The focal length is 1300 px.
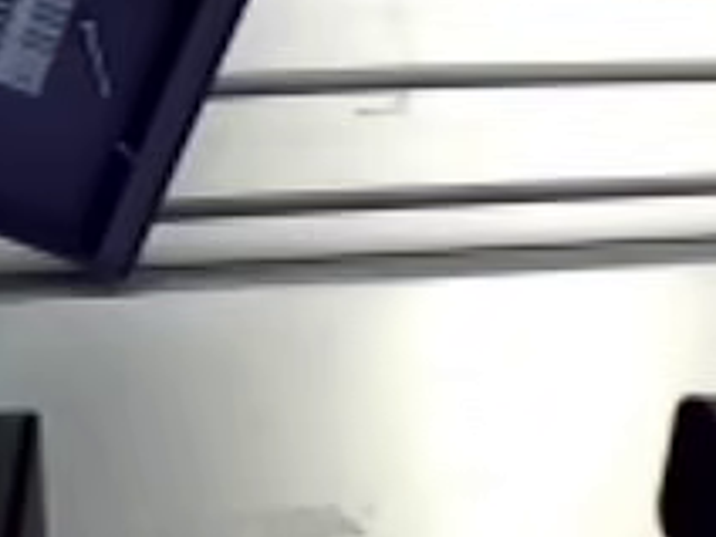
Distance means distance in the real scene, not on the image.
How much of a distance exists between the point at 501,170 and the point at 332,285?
8.4cm

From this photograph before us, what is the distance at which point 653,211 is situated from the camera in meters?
0.548

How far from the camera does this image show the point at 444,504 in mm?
575

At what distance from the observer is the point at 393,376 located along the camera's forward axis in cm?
54.7

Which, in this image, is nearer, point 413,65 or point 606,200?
point 413,65

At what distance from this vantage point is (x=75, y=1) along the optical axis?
0.470 metres

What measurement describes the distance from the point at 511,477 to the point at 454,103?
17.2 centimetres

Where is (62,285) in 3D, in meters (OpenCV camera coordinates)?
(-0.119, 0.007, 0.516)

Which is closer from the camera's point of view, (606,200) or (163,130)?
(163,130)

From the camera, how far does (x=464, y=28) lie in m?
0.503

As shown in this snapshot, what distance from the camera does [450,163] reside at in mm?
524

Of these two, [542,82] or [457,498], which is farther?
[457,498]

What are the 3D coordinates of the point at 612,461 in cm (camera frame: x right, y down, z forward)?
(11.8, 8.6, 58.1)

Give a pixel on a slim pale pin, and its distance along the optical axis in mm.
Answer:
(96, 59), 476 mm

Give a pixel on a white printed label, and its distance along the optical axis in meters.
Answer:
[18, 5], 0.467 meters

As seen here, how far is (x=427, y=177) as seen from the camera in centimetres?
52.4

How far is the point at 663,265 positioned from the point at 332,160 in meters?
0.151

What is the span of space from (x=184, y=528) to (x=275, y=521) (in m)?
0.040

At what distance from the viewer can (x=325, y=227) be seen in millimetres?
529
